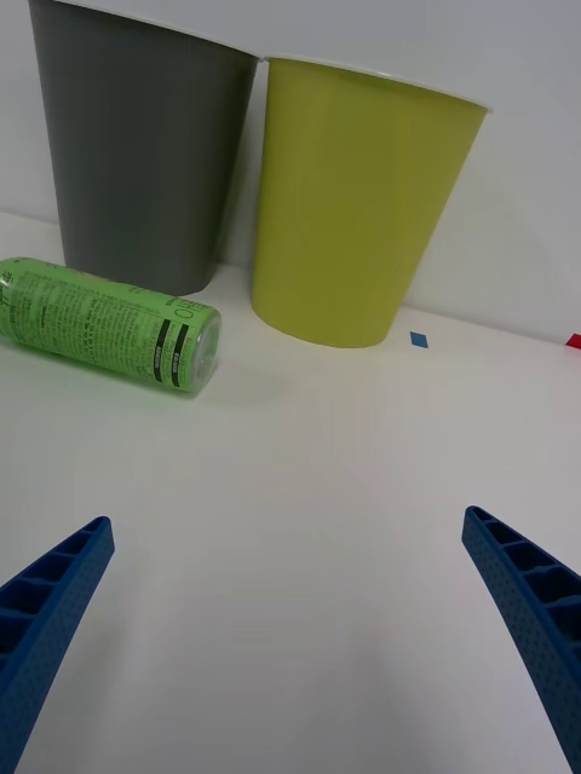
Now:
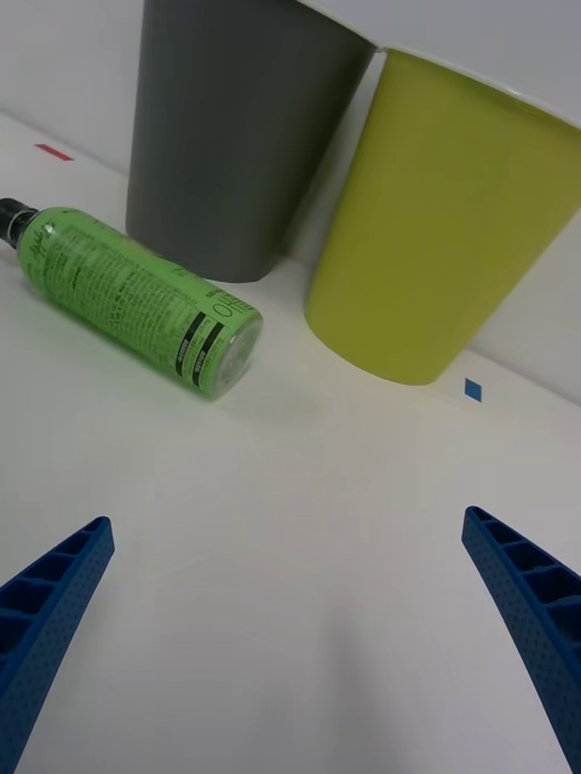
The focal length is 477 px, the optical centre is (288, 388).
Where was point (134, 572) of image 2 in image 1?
[170, 543]
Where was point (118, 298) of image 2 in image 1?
[87, 325]
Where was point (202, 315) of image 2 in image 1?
[167, 321]
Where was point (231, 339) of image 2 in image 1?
[198, 337]
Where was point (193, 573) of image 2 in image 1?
[219, 533]
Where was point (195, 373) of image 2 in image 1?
[173, 374]
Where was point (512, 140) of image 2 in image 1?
[392, 115]
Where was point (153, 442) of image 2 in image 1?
[152, 441]
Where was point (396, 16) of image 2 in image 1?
[267, 27]
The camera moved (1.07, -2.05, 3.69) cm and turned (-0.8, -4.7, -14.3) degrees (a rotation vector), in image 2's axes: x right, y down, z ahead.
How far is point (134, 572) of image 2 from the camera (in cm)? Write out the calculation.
Same point in image 1: (170, 543)
Lens distortion: small
With the camera's turn undone = (170, 543) rotated by (0.8, 4.7, 14.3) degrees = (178, 504)
Parallax in y = 504 - 572 = -68 px
Pixels from centre = 504 - 388 = 116 px
Depth = (focal length * move down - pixels from centre * move ahead) / parallax = (477 * (-2.05) - 116 * 3.69) / (-68) = (-977.85 - 428.04) / (-68) = -1405.89 / (-68) = 20.7 cm
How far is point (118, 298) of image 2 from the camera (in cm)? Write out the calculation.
Same point in image 1: (87, 325)
Lens distortion: small
With the camera's turn undone = (87, 325) rotated by (0.8, 4.7, 14.3) degrees = (153, 278)
Parallax in x = 153 - 118 = 35 px
Pixels from centre = 153 - 288 = -135 px
Depth = (focal length * move right - pixels from centre * move ahead) / parallax = (477 * 1.07 - (-135) * 3.69) / 35 = (510.39 - (-498.15)) / 35 = 1008.54 / 35 = 28.8 cm
